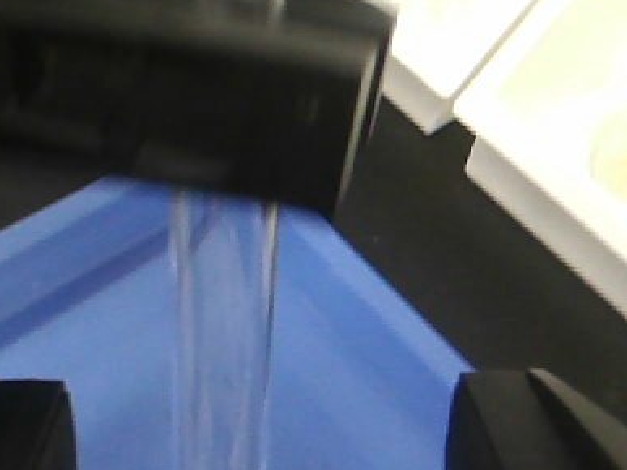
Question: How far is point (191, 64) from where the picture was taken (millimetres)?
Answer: 98 millimeters.

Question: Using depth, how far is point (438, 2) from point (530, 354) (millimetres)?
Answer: 243 millimeters.

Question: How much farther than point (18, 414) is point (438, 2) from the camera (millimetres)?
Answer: 434 millimeters.

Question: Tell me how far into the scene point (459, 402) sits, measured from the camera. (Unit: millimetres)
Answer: 110 millimeters.

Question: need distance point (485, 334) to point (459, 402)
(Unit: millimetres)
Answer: 325 millimeters.

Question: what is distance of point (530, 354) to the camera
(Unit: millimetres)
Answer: 425 millimeters.

